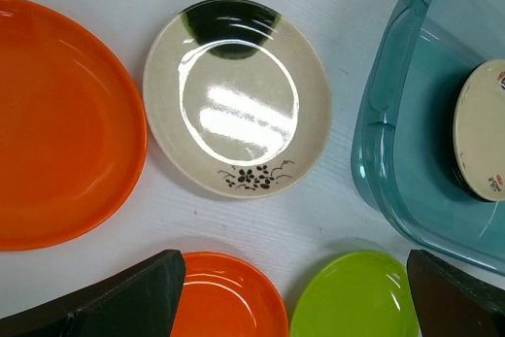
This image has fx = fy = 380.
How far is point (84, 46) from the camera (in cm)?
24.1
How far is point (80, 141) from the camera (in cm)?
25.0
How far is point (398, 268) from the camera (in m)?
0.38
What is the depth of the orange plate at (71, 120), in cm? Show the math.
Actual span ~ 13.7 cm
Edges: (70, 20), (70, 238)
Span in pixels = 238 - 20 = 218 px
Depth = focal length * actual span / span in pixels = 380 * 13.7 / 218 = 23.9 cm
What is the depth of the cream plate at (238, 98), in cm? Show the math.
Actual span ~ 14.8 cm
Edges: (166, 26), (309, 169)
Span in pixels = sqrt((309 - 166)**2 + (169 - 26)**2) = 202 px
Depth = focal length * actual span / span in pixels = 380 * 14.8 / 202 = 27.8 cm
